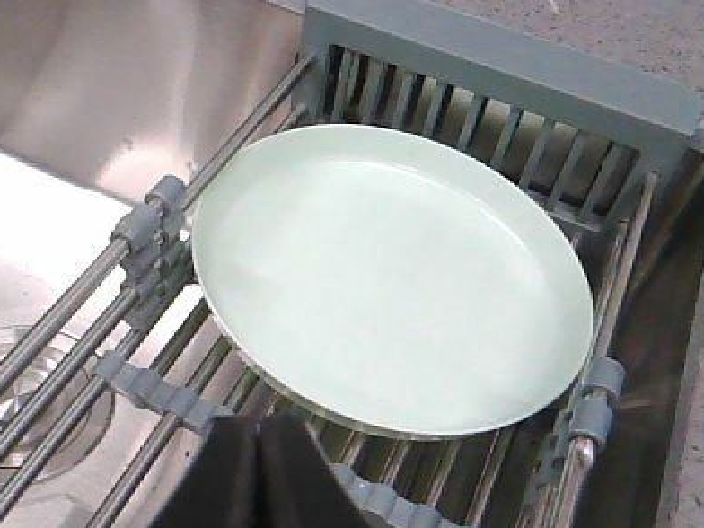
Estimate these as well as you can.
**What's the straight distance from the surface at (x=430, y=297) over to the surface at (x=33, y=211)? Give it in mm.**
335

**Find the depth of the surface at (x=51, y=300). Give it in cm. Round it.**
54

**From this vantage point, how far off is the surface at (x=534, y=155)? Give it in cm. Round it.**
44

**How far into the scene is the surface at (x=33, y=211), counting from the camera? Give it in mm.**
598

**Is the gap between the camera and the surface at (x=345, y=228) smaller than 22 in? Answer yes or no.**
Yes.

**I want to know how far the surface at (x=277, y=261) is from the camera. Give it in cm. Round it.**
39

